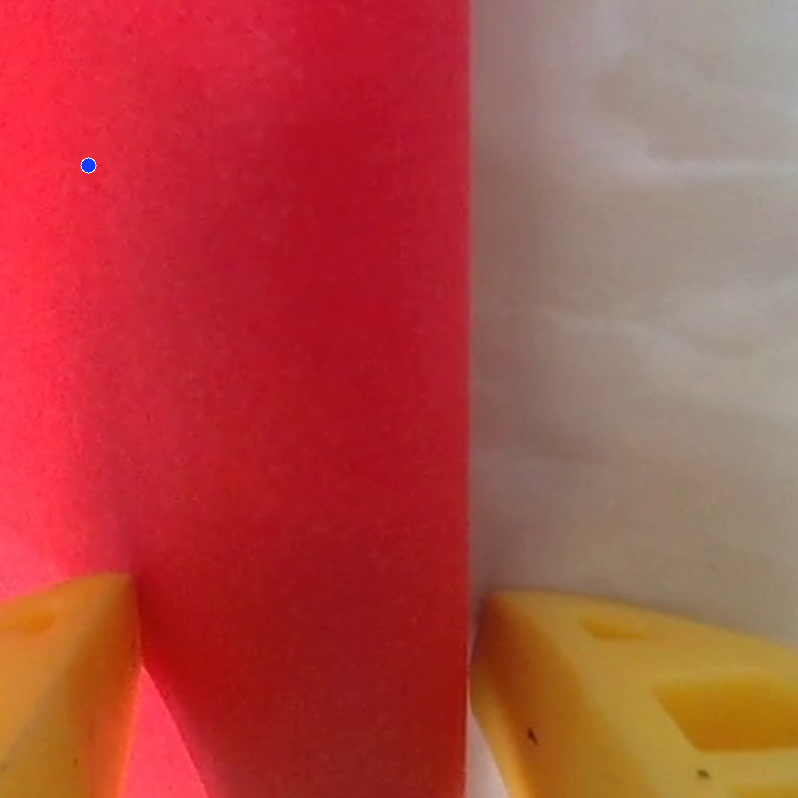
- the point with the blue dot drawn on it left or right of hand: left
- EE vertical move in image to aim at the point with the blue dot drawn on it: up
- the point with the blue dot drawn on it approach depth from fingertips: 1.0cm
